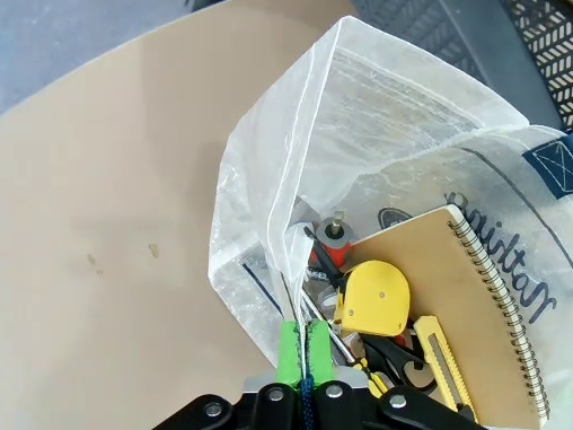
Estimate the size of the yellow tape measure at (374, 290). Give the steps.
Actual size: about 5.9 cm
Edge pixels: (370, 334), (378, 260)
Size in the image = sqrt((378 - 370)^2 + (334 - 260)^2) = 74 px
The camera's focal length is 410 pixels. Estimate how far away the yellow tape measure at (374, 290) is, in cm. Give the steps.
Depth = focal length * actual size / size in the image = 410 * 5.9 / 74 = 32.7 cm
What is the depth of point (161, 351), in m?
0.345
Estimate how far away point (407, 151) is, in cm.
23.8
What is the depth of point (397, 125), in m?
0.216
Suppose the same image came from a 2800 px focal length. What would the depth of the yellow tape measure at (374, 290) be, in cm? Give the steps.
Depth = focal length * actual size / size in the image = 2800 * 5.9 / 74 = 223.2 cm
